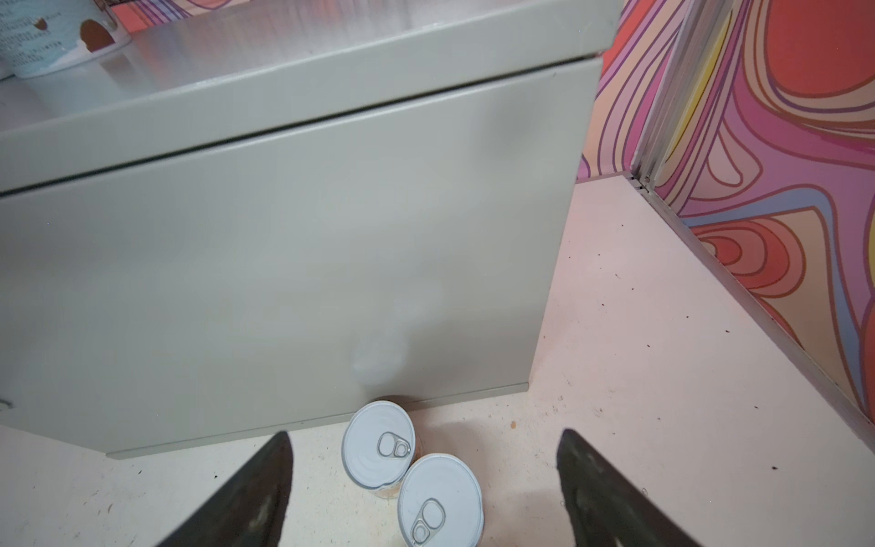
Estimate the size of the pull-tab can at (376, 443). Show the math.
Physical size ≈ 7.3 cm
Endpoints: (347, 427), (410, 463)
Size in pixels = √((410 - 347)² + (463 - 427)²) = 73 px
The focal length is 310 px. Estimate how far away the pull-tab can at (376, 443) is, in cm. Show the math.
Distance from the camera = focal length · physical size / size in pixels = 310 · 7.3 / 73 = 31.0 cm
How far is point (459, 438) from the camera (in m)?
0.348
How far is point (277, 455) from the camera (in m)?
0.085
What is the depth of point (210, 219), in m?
0.160
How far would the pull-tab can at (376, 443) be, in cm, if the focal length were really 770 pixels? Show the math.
Distance from the camera = focal length · physical size / size in pixels = 770 · 7.3 / 73 = 77.0 cm
